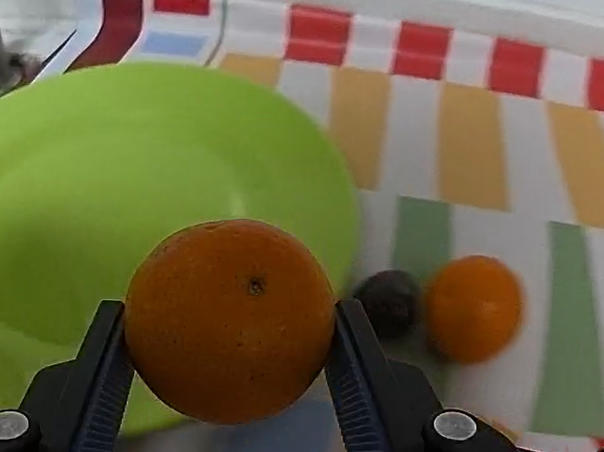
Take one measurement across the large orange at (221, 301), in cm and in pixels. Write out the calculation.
True size ≈ 3.9 cm
Edge pixels: (184, 228), (277, 413)
Size in pixels = √((277 - 184)² + (413 - 228)²) = 207 px
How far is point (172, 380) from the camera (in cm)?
9.9
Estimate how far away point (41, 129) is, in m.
0.304
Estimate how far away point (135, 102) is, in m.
0.316
